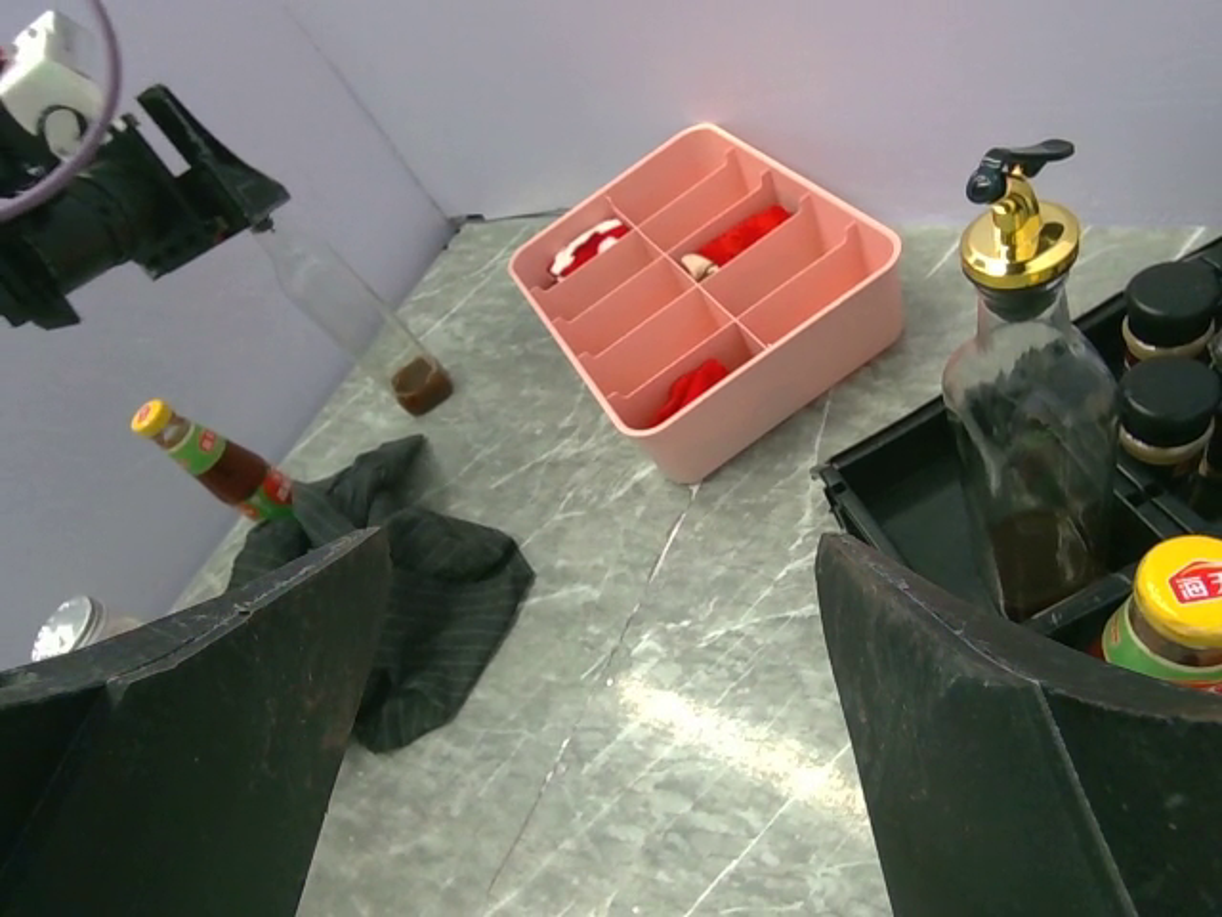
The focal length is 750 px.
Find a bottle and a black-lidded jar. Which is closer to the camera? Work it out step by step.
Bottle: pixel (1028, 390), depth ≈ 27.8 cm
Black-lidded jar: pixel (1169, 396), depth ≈ 35.0 cm
Compare the depths: 27.8 < 35.0
Closer to the camera: bottle
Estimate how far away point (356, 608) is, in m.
0.13
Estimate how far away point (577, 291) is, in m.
0.69
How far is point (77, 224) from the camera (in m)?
0.44
